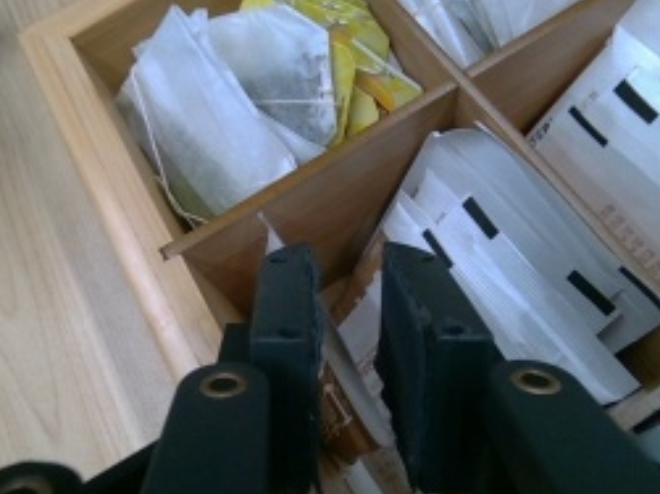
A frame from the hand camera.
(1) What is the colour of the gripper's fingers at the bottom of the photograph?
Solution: Black
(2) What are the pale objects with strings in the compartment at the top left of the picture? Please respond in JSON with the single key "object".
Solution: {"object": "tea bags"}
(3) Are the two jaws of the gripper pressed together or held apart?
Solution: The two jaws are held apart, with a gap between them.
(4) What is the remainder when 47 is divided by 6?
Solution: The remainder when 47 is divided by 6 is 5.
(5) The box wall @ [98, 151]: more than 0.07 meters from the lens or not?
Solution: yes
